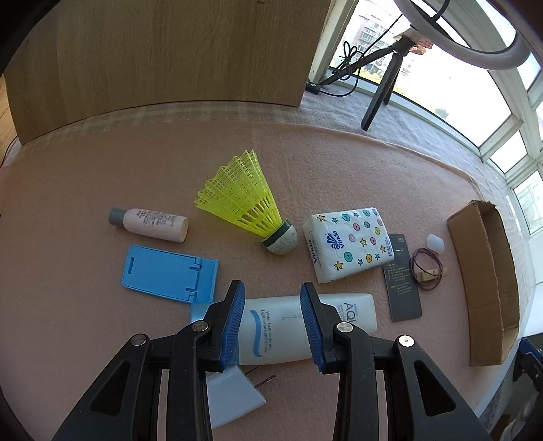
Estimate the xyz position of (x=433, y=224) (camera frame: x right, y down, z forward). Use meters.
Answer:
(0.232, 0.003, 0.236)

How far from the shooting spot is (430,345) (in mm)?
156

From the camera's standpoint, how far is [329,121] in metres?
0.280

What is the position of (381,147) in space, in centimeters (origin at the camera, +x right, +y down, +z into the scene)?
(16.8, -11.5, 28.0)

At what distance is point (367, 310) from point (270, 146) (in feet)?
0.624

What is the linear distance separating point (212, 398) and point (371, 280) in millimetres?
167

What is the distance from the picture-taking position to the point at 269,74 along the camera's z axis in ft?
0.761

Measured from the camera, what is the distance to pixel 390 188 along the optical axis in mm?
241

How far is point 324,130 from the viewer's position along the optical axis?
256 millimetres

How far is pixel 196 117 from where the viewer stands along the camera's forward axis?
0.230 metres

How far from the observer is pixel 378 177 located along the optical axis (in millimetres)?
244

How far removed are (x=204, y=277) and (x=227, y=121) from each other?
7.20 inches

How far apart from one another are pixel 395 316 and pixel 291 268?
0.389ft

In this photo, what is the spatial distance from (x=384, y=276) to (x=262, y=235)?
5.09 inches

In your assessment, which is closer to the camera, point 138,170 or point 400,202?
point 138,170

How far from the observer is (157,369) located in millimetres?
58

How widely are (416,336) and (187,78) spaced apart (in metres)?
0.410

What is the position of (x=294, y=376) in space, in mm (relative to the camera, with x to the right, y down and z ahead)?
(18, 119, 128)

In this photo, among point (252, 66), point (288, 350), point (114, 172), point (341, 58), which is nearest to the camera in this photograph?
point (288, 350)

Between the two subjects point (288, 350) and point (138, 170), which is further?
point (138, 170)

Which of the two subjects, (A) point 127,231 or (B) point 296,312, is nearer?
(B) point 296,312

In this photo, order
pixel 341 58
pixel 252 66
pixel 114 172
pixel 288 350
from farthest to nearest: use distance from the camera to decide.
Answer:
pixel 341 58 > pixel 252 66 > pixel 114 172 > pixel 288 350

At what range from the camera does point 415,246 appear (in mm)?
209
